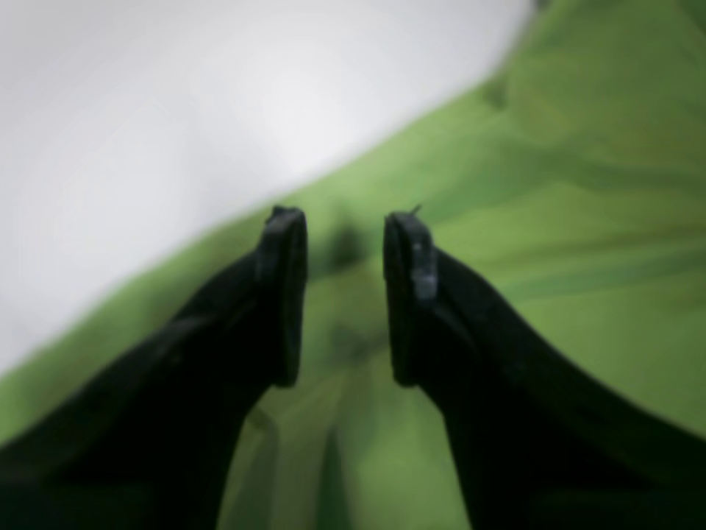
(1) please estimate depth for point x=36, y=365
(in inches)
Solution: About 6.3 in.
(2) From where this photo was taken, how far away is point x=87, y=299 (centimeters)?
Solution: About 16.9 cm.
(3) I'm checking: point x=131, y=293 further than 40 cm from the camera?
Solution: No.
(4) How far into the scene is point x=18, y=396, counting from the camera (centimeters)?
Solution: About 15.7 cm.
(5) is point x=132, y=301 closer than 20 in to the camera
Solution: Yes.
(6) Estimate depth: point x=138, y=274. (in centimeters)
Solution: About 17.2 cm.
